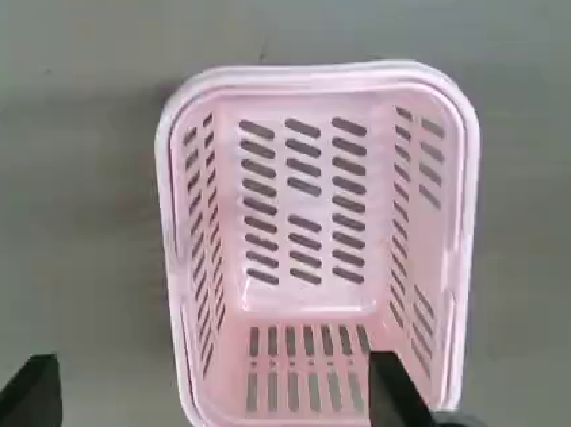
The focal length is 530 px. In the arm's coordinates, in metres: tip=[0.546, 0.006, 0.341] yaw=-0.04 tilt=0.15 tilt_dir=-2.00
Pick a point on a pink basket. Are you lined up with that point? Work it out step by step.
Pink basket: pixel (320, 184)
Spot straight below the gripper: (260, 142)
Gap right in the image ≈ 0.055 m
Gap up in the image ≈ -0.039 m
Image right, in the arm's axes = (cos(yaw), sin(yaw)) = (cos(-0.04), sin(-0.04)) = (0.999, -0.040)
Image up, in the arm's axes = (-sin(yaw), cos(yaw)) = (0.040, 0.999)
Move = gap right * image right + gap up * image up = 0.055 * (0.999, -0.040) + (-0.039) * (0.040, 0.999) = (0.053, -0.041) m
Goal = tip + move = (0.546, 0.006) + (0.053, -0.041) = (0.599, -0.035) m
Distance to move = sqrt(0.053^2 + (-0.041)^2) = 0.067 m
Lined up (within 0.02 m)? 0.067 >= 0.02, so no
